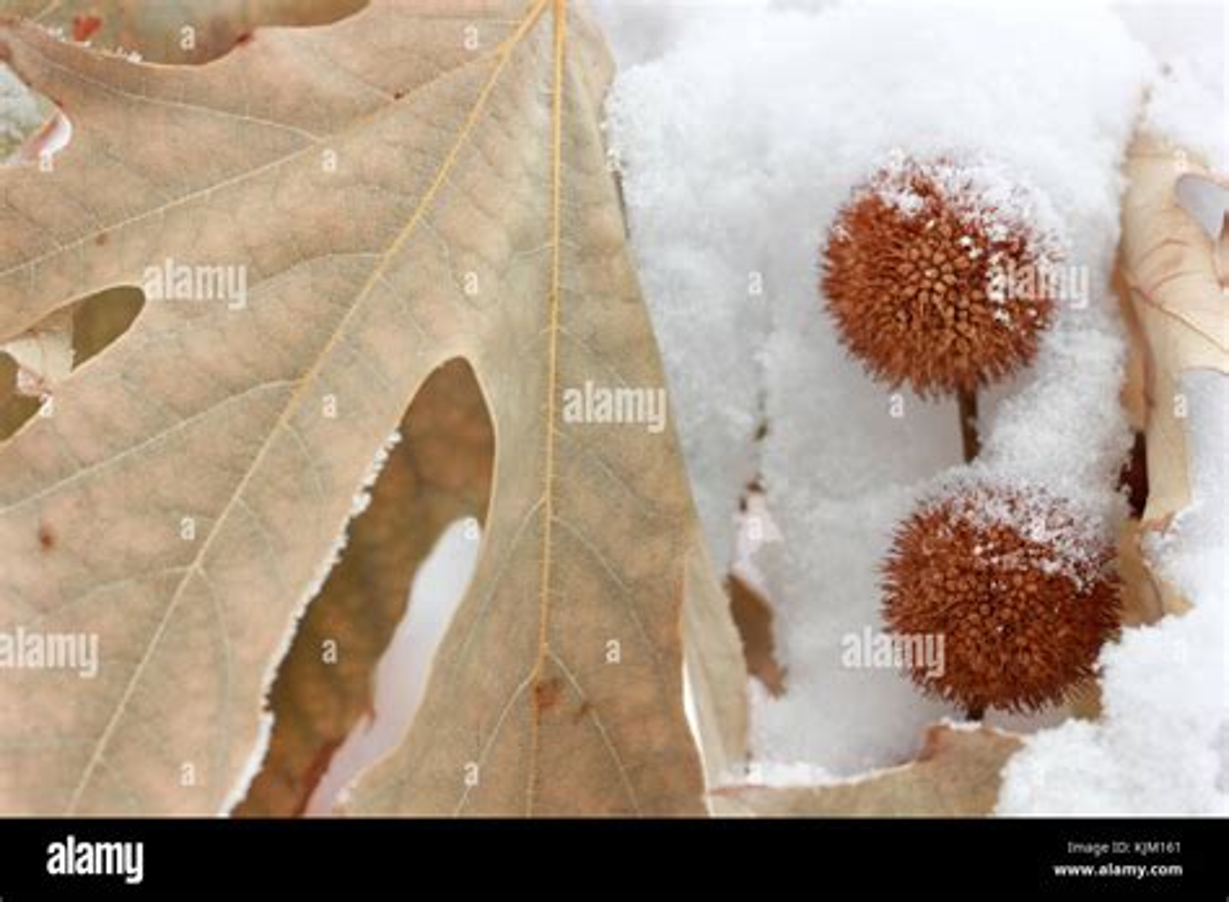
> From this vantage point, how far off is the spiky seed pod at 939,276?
26.9 centimetres.
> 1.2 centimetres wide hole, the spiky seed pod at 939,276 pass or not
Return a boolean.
False
